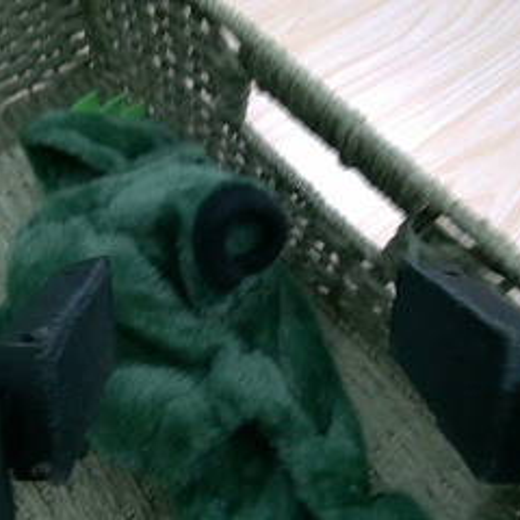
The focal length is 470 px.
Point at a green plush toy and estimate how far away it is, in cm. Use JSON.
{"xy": [187, 326], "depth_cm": 17.1}
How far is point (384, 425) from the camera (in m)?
0.218
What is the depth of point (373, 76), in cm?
32.8
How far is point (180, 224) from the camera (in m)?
0.154
